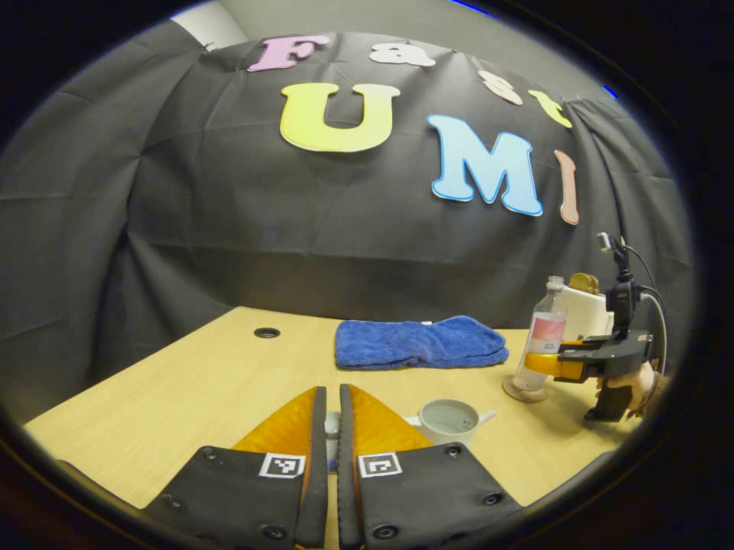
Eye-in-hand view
1. The teapot lid @ (332, 425) and the folded blue towel @ (418, 342): which one is nearer to the camera? Answer in JSON.
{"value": "teapot lid"}
2. Figure out the depth difference between the surface at (484, 182) and the closer wooden table @ (185, 382)
(in mm) Answer in JSON.
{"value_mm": 370}
3. what depth is the surface at (404, 326) at
(in mm) Answer in JSON.
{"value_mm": 531}
4. What is the distance between the camera and the white teapot @ (449, 420) (mm)? Answer in JSON.
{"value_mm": 208}
5. Between the surface at (487, 203) and the surface at (194, 389), which is further from where the shot was taken? Answer in JSON.
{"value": "surface at (487, 203)"}
6. Distance of the surface at (370, 234) from the lens (mm)? Answer in JSON.
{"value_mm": 610}
7. Is the surface at (279, 388) set back farther from the camera than the surface at (180, 149)? Answer in JSON.
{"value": false}
